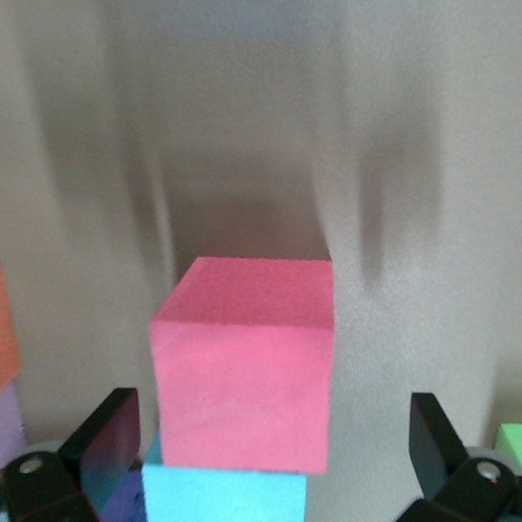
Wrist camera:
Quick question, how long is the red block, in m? approx. 0.081 m
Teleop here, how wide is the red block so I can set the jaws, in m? approx. 0.053 m
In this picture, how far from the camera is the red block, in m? approx. 0.138 m
